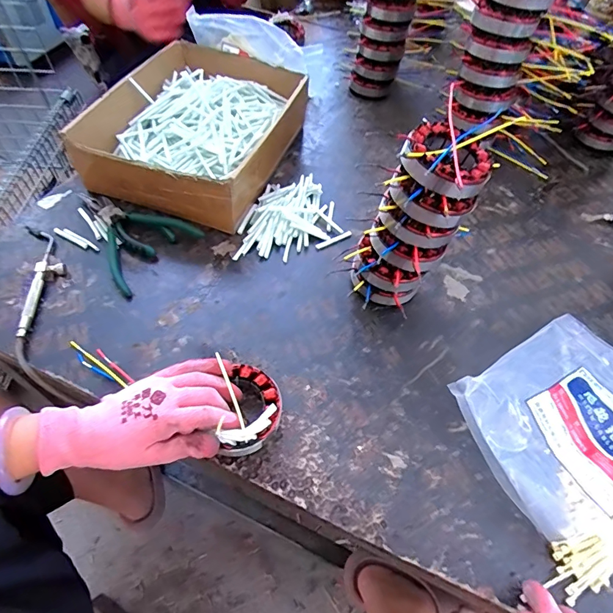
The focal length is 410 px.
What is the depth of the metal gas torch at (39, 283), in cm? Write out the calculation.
Endpoints: (39, 231), (25, 338)
Physical span ≈ 13.1 cm
Span in the image = √((39 − 25)² + (338 − 231)²) = 108 px
Distance from the camera = focal length × physical span ÷ span in the image = 410 × 13.1 ÷ 108 = 49.7 cm
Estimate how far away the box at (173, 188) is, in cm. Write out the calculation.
Endpoints: (67, 125), (265, 185)
Physical span ≈ 32.6 cm
Span in the image = √((265 − 67)² + (185 − 125)²) = 207 px
Distance from the camera = focal length × physical span ÷ span in the image = 410 × 32.6 ÷ 207 = 64.6 cm
